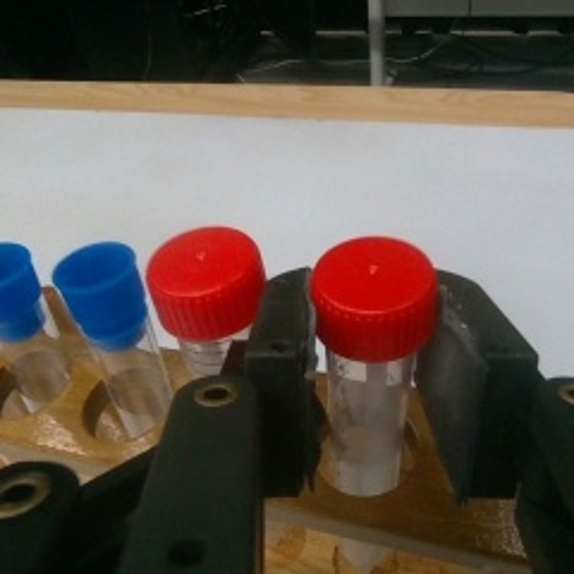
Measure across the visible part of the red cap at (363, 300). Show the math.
True size ≈ 2.0 cm
Opposite edges: (314, 300), (434, 300)
Apparent size = 434 - 314 = 120 px
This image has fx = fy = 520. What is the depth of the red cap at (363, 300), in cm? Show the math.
Distance = focal length × true size / apparent size = 520 × 2.0 / 120 = 8.7 cm
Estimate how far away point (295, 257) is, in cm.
28.7
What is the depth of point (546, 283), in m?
0.254
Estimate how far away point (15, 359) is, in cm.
12.6
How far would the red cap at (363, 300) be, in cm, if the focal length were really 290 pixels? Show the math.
Distance = focal length × true size / apparent size = 290 × 2.0 / 120 = 4.8 cm
